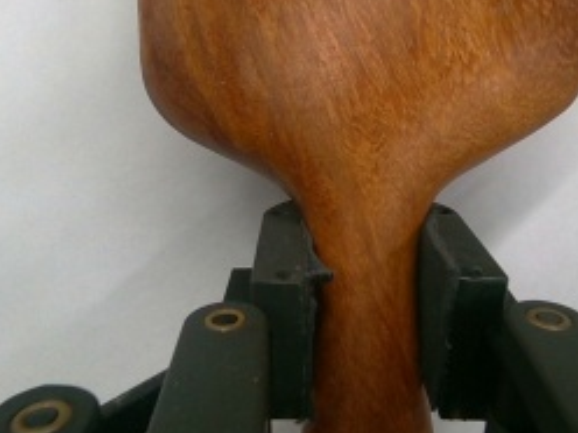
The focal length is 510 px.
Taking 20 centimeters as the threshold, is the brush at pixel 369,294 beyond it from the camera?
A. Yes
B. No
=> B. No
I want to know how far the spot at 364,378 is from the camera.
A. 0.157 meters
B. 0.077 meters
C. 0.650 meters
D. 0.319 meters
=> B. 0.077 meters
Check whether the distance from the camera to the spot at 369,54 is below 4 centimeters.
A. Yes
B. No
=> B. No
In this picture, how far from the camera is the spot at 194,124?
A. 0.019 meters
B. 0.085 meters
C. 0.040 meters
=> B. 0.085 meters
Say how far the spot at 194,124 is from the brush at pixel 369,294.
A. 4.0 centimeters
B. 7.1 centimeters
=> A. 4.0 centimeters
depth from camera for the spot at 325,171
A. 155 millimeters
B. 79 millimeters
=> B. 79 millimeters
